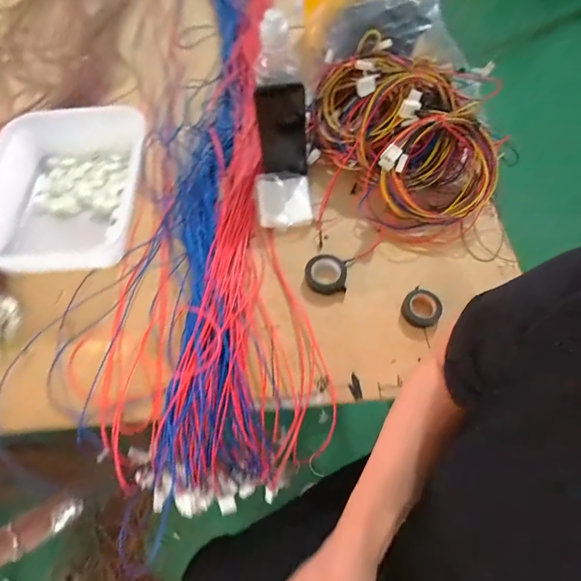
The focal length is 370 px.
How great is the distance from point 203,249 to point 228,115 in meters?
0.303

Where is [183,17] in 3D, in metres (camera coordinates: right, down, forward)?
(-0.257, -0.657, 0.881)

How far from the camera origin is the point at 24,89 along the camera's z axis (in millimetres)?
789

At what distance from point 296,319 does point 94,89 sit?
704mm

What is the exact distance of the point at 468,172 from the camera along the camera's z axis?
621mm

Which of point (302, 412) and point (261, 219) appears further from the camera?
point (261, 219)

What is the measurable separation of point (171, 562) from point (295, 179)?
100.2 cm

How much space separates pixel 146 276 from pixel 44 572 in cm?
98.8

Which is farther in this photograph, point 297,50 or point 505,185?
point 297,50

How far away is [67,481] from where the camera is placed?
893 mm

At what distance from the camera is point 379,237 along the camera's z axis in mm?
586

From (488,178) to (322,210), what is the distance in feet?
0.820

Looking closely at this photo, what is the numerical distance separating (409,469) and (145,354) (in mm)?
365

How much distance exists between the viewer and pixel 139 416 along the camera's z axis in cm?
48.1

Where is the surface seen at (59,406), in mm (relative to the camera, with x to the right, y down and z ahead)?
(-306, 153, 483)

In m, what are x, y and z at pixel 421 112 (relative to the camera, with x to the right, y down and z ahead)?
(0.198, -0.270, 0.554)

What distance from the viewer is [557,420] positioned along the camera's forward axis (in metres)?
0.308

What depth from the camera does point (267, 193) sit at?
617 mm

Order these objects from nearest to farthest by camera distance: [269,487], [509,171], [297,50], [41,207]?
[269,487] → [41,207] → [509,171] → [297,50]

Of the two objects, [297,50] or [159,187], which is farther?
[297,50]

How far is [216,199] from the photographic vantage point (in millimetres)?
613

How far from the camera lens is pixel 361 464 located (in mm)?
588

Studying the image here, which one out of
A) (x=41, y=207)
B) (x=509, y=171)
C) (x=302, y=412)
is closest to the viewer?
(x=302, y=412)
